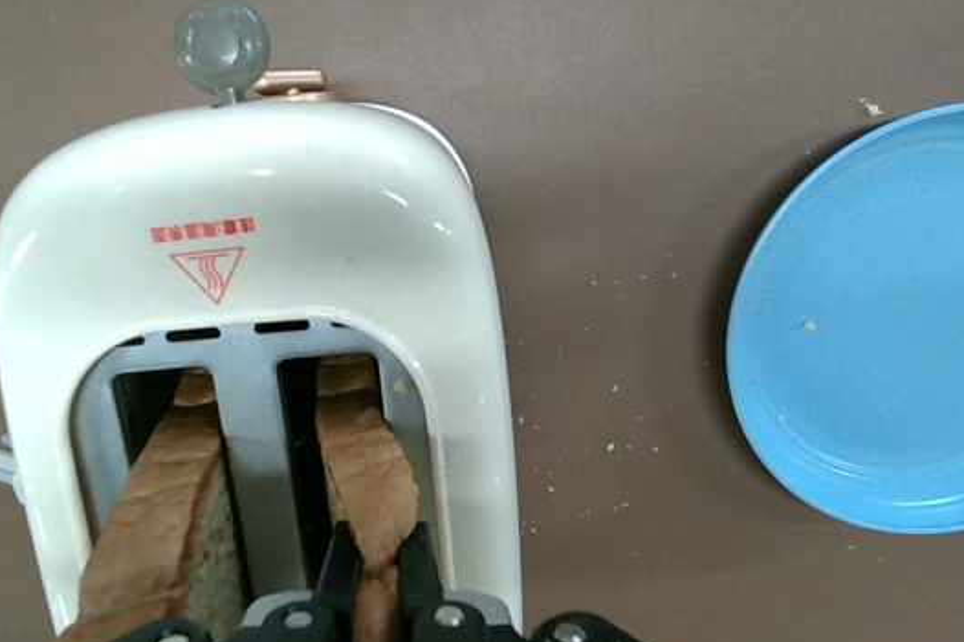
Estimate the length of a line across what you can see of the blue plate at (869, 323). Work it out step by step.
Physical size ≈ 18.2 cm
Edge pixels: (868, 134), (868, 525)
Size in the image = 525 − 134 = 391 px
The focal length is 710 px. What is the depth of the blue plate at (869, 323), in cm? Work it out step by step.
Depth = focal length × physical size / size in the image = 710 × 18.2 / 391 = 33.0 cm
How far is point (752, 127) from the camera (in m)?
0.315
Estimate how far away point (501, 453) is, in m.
0.183
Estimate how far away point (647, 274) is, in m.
0.329
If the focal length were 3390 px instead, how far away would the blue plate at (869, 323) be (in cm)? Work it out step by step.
Depth = focal length × physical size / size in the image = 3390 × 18.2 / 391 = 157.8 cm
